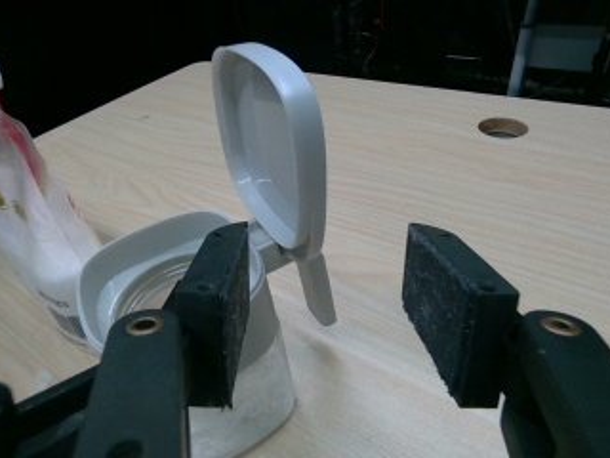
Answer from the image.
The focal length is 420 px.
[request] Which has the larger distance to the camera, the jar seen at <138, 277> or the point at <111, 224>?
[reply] point at <111, 224>
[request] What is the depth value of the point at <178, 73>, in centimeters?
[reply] 71.0
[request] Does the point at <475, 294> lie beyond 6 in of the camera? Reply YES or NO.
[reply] NO
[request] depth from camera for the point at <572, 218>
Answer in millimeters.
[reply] 325
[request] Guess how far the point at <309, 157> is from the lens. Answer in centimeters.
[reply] 13.4
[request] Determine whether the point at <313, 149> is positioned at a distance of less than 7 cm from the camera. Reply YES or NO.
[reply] NO
